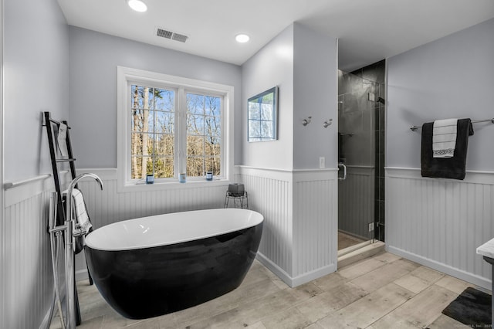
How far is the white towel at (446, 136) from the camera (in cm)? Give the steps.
Endpoints: (445, 119), (443, 158)
Real size ~ 39.8 cm
Size in the image = sqrt((445 - 443)**2 + (158 - 119)**2) = 39 px
Focal length ~ 230 px
Depth = focal length * real size / size in the image = 230 * 39.8 / 39 = 234.7 cm
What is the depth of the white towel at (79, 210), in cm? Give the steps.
Endpoints: (65, 190), (88, 233)
Real size ~ 38.9 cm
Size in the image = sqrt((88 - 65)**2 + (233 - 190)**2) = 49 px
Depth = focal length * real size / size in the image = 230 * 38.9 / 49 = 182.6 cm
